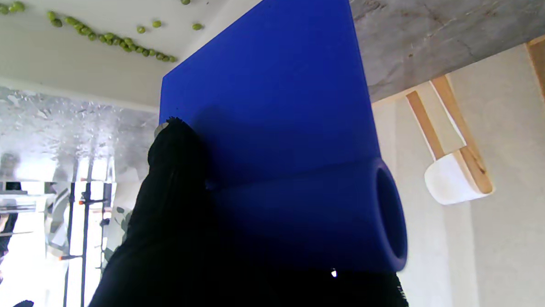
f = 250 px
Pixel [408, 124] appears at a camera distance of 0.308 m.
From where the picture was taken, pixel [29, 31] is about 0.155 m away.
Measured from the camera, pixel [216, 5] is 0.160 m away.
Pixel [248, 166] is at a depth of 0.087 m.
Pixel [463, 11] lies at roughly 0.197 m from the camera.
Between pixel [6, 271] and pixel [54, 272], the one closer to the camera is pixel [54, 272].
